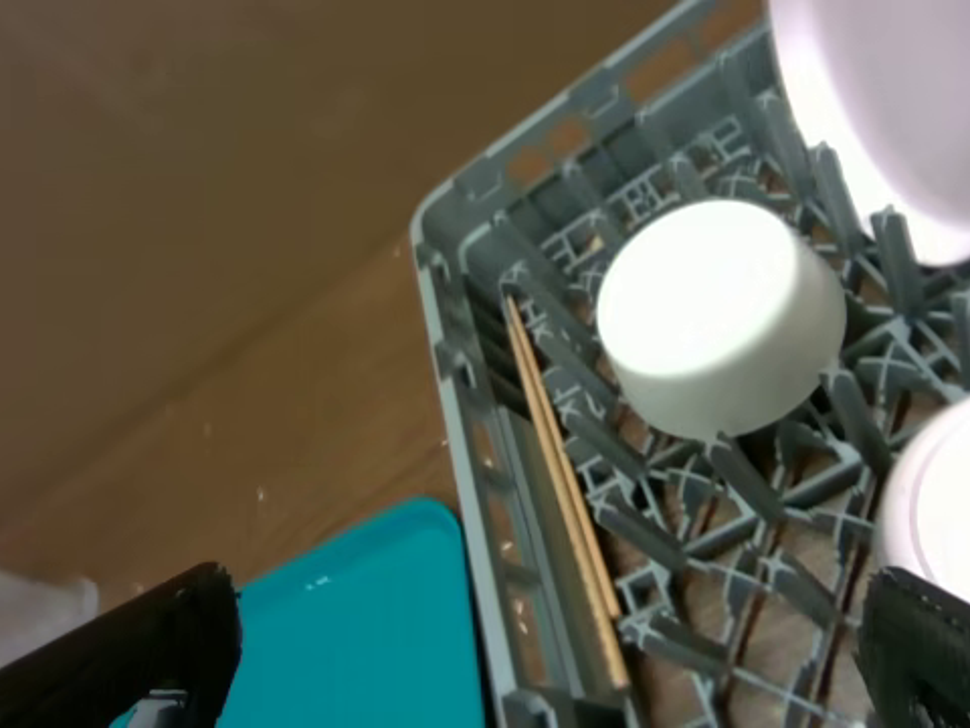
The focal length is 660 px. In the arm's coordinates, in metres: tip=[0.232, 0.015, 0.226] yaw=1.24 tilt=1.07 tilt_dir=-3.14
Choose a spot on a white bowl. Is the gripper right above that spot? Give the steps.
White bowl: at (722, 302)
Spot straight below the gripper: (842, 704)
Gap right in the picture: about -0.002 m
Gap up in the picture: about 0.151 m
Picture right, in the arm's axes = (cos(yaw), sin(yaw)) = (cos(1.24), sin(1.24)) = (0.325, 0.946)
Picture up, in the arm's axes = (-sin(yaw), cos(yaw)) = (-0.946, 0.325)
Move = gap right * picture right + gap up * picture up = -0.002 * (0.325, 0.946) + 0.151 * (-0.946, 0.325) = (-0.143, 0.047) m
Target = tip + move = (0.232, 0.015) + (-0.143, 0.047) = (0.089, 0.062) m
Distance to move = sqrt((-0.143)^2 + 0.047^2) = 0.151 m
Lined up (within 0.02 m)? 0.151 >= 0.02, so no
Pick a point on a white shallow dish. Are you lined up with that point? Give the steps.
White shallow dish: at (932, 83)
Spot straight below the gripper: (842, 704)
Gap right in the picture: about 0.099 m
Gap up in the picture: about 0.219 m
Picture right, in the arm's axes = (cos(yaw), sin(yaw)) = (cos(1.24), sin(1.24)) = (0.325, 0.946)
Picture up, in the arm's axes = (-sin(yaw), cos(yaw)) = (-0.946, 0.325)
Move = gap right * picture right + gap up * picture up = 0.099 * (0.325, 0.946) + 0.219 * (-0.946, 0.325) = (-0.175, 0.165) m
Target = tip + move = (0.232, 0.015) + (-0.175, 0.165) = (0.057, 0.180) m
Distance to move = sqrt((-0.175)^2 + 0.165^2) = 0.241 m
Lined up (within 0.02 m)? 0.241 >= 0.02, so no
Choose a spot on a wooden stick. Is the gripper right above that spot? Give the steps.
Wooden stick: at (609, 635)
Spot straight below the gripper: (842, 704)
Gap right in the picture: about -0.095 m
Gap up in the picture: about 0.032 m
Picture right, in the arm's axes = (cos(yaw), sin(yaw)) = (cos(1.24), sin(1.24)) = (0.325, 0.946)
Picture up, in the arm's axes = (-sin(yaw), cos(yaw)) = (-0.946, 0.325)
Move = gap right * picture right + gap up * picture up = -0.095 * (0.325, 0.946) + 0.032 * (-0.946, 0.325) = (-0.061, -0.079) m
Target = tip + move = (0.232, 0.015) + (-0.061, -0.079) = (0.171, -0.064) m
Distance to move = sqrt((-0.061)^2 + (-0.079)^2) = 0.100 m
Lined up (within 0.02 m)? 0.100 >= 0.02, so no
